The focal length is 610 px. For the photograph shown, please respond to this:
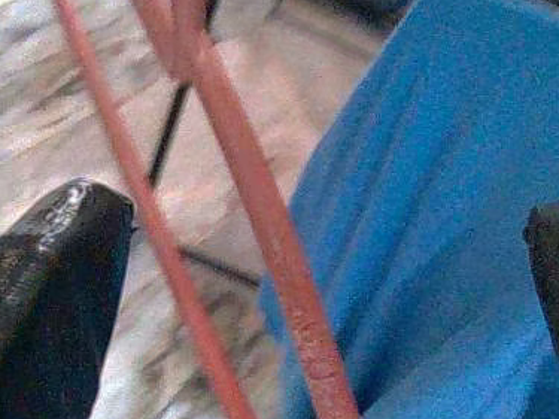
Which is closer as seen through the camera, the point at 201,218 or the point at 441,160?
the point at 441,160

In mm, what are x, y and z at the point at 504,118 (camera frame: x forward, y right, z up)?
(243, 92, 37)

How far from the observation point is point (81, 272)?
78mm

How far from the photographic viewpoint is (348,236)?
13.49 inches

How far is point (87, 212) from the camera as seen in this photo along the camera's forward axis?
0.280 feet

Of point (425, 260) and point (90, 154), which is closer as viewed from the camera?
point (425, 260)

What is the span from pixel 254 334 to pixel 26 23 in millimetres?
672

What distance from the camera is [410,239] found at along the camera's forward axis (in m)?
0.299

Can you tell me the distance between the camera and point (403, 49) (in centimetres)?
27.5

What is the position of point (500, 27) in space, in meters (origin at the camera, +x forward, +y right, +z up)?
(0.235, 0.088, 0.072)

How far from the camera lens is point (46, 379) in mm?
70

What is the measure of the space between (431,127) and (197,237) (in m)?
0.682

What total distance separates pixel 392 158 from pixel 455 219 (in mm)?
44

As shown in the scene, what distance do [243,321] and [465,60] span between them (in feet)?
2.217

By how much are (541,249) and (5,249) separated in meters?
0.079

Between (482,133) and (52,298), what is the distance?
0.219 metres

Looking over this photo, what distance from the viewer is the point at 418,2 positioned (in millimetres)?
264

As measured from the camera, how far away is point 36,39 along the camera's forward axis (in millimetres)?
1037

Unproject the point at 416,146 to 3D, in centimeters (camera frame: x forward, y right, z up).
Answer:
(28.2, 6.5, 2.9)

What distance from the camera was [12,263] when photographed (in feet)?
0.233
